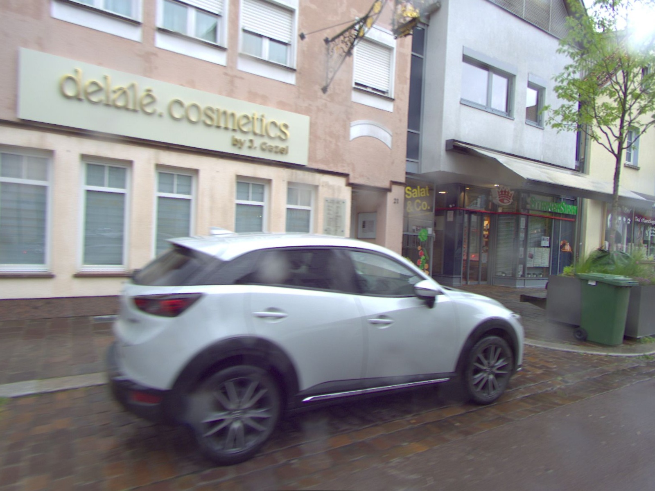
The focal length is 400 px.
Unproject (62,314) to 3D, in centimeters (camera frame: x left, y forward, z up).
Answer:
(421, 627, -105)

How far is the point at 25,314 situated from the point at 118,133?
10.1 feet

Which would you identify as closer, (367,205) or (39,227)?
(39,227)

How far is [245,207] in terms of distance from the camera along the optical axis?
8.15 metres

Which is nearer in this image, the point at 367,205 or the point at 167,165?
the point at 167,165

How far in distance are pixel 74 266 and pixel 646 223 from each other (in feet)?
66.9

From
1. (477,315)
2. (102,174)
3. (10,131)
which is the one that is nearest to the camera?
(477,315)

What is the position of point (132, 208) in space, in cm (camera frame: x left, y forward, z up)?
(334, 680, 60)

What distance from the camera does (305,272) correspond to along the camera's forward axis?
303 centimetres

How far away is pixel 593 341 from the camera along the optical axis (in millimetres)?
6408

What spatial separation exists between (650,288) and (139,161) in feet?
29.2

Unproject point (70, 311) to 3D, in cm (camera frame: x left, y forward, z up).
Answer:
(412, 631, -101)

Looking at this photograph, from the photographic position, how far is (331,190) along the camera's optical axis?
9.05 metres

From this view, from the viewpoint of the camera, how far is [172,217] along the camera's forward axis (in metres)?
7.35

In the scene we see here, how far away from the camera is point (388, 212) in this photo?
32.9 ft

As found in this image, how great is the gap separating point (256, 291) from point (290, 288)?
26cm

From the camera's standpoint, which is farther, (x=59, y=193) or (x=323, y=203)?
(x=323, y=203)

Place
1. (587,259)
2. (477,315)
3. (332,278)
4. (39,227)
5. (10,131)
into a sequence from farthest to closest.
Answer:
(587,259)
(39,227)
(10,131)
(477,315)
(332,278)

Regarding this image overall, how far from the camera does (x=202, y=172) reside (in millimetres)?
7398

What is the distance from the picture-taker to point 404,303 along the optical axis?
344 cm

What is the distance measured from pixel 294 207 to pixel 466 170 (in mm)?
4926

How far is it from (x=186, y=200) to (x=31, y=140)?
8.18 feet

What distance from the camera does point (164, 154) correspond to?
7.07 m
